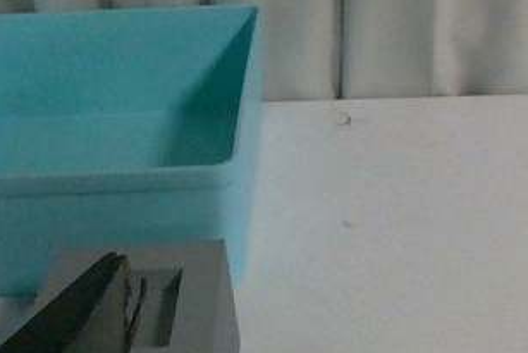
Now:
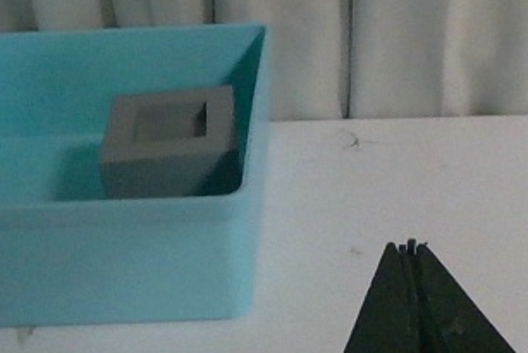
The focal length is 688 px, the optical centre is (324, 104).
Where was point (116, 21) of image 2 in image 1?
[111, 3]
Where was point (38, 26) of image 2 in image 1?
[35, 8]
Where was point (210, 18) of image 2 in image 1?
[205, 0]
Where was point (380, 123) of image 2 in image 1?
[372, 102]
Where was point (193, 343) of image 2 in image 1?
hidden
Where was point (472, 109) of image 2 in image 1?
[462, 89]
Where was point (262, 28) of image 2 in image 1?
[254, 9]
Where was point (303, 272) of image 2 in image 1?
[295, 245]
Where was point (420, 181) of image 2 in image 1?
[409, 159]
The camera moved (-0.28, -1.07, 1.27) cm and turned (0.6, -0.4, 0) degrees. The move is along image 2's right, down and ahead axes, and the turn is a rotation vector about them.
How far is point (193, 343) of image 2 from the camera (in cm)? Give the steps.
Match in image 1: hidden, so can't triangulate
Estimated depth: about 41.4 cm
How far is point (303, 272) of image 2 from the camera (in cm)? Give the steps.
Match in image 1: (295, 245)
Lens distortion: small
Without the rotation = (295, 245) rotated by (-0.6, 0.4, 0) degrees = (300, 252)
Parallax in y = 252 - 272 = -20 px
Pixels from centre = 252 - 104 = 148 px
Depth = (focal length * move down - pixels from centre * move ahead) / parallax = (688 * (-1.07) - 148 * 1.27) / (-20) = (-736.16 - 187.96) / (-20) = -924.12 / (-20) = 46.2 cm
